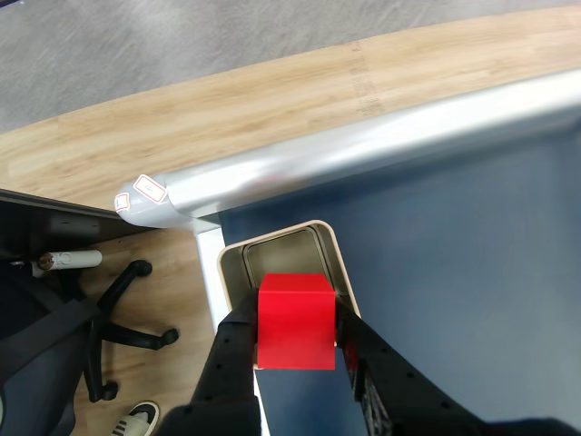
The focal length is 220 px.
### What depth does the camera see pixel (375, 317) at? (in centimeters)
19.4 cm

